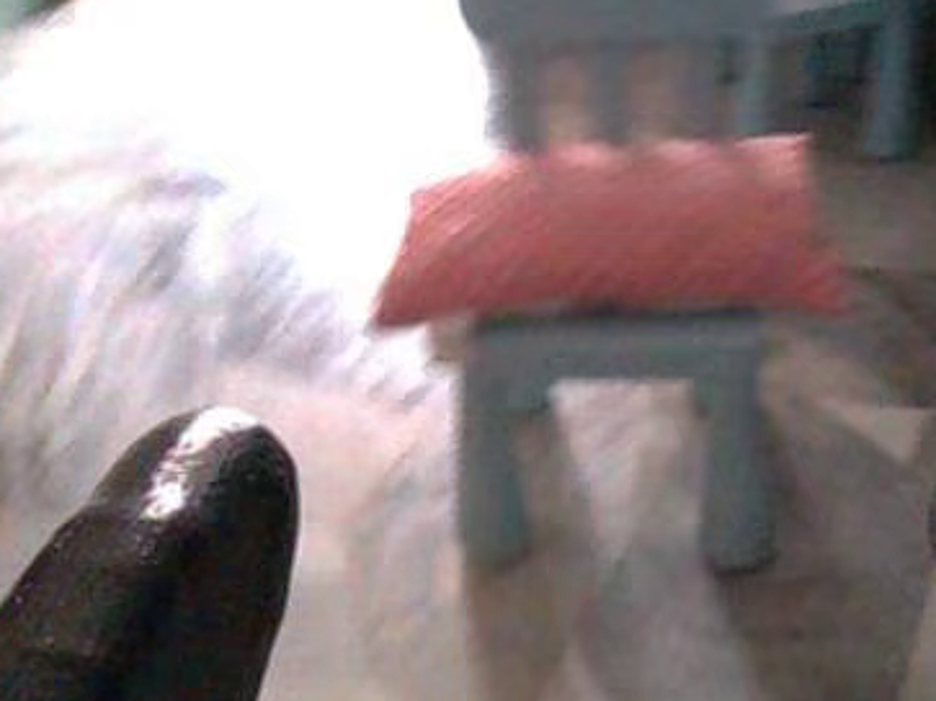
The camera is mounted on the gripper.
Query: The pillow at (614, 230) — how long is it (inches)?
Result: approximately 15.5 in
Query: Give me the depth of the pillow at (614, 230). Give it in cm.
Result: approximately 97.7 cm
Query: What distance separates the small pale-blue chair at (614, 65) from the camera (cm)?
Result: approximately 111.0 cm
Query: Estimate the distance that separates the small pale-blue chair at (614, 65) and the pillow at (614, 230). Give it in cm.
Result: approximately 23.6 cm
